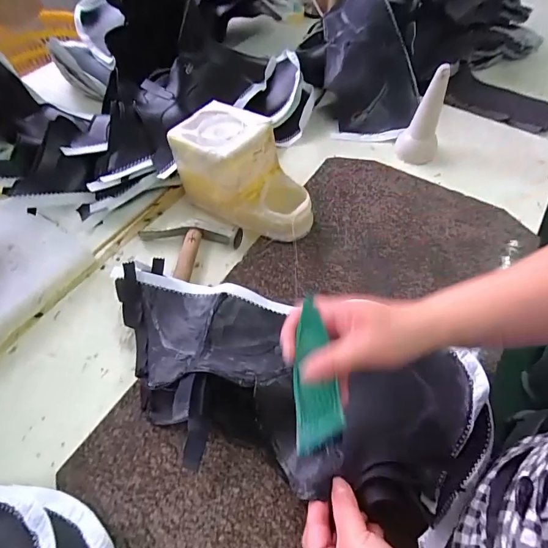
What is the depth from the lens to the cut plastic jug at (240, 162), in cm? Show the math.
Edge pixels: (214, 100), (289, 242)
Physical span across the line of sight ≈ 22.8 cm
Span in pixels = √((289 − 214)² + (242 − 100)²) = 161 px
Focal length ≈ 370 px
Depth = focal length × physical span / span in pixels = 370 × 22.8 / 161 = 52.4 cm
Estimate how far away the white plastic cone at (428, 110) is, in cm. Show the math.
Edge pixels: (442, 64), (424, 164)
Physical span across the line of sight ≈ 16.3 cm
Span in pixels = √((442 − 424)² + (164 − 64)²) = 102 px
Depth = focal length × physical span / span in pixels = 370 × 16.3 / 102 = 59.1 cm
